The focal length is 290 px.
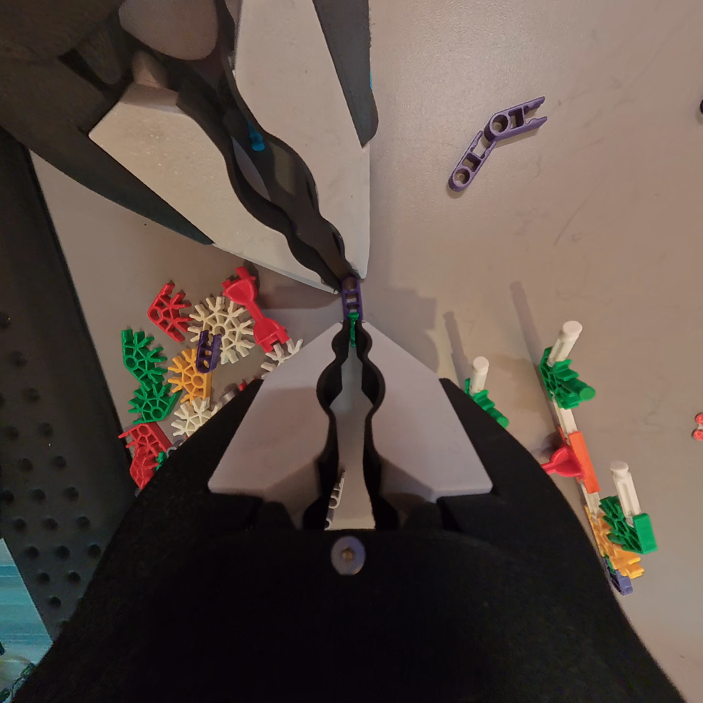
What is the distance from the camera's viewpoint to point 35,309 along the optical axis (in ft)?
0.53

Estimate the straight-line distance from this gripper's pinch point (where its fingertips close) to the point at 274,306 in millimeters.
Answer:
46

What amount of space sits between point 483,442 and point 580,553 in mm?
26

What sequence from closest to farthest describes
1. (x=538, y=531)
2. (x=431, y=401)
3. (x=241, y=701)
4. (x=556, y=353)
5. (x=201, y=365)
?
(x=241, y=701) → (x=538, y=531) → (x=431, y=401) → (x=556, y=353) → (x=201, y=365)

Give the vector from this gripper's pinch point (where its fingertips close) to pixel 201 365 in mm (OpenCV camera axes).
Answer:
(-85, 23, 14)

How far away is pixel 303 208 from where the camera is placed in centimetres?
15.0

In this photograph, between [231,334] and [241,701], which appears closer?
[241,701]

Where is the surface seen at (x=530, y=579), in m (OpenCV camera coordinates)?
(0.028, 0.036, 0.047)

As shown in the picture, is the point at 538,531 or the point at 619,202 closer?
the point at 538,531

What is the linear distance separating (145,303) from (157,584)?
16.6 cm

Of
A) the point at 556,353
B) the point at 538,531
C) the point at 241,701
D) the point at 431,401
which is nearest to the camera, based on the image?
the point at 241,701

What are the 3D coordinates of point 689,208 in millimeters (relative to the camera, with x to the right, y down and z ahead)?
(153, -65, 133)

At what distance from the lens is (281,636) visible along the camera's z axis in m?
0.04

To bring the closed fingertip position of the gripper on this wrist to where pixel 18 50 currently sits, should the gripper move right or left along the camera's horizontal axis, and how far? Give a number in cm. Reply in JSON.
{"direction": "left", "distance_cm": 6.8}

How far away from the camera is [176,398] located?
0.18 m

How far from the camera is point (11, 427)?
175mm

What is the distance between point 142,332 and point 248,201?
122 millimetres

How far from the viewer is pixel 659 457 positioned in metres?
0.16

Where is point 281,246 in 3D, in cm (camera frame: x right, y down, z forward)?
(-2.7, -4.1, 11.4)

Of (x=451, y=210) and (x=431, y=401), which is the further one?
(x=451, y=210)

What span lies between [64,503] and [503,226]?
0.30 meters

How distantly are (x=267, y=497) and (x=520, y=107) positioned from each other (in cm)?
17.4

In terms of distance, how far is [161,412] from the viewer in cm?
18.5

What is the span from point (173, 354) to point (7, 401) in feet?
0.32

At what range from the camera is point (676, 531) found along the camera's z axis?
169 millimetres

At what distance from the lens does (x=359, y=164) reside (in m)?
0.10

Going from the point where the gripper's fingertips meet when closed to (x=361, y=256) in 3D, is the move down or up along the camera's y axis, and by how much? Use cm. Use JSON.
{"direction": "up", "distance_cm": 2.8}
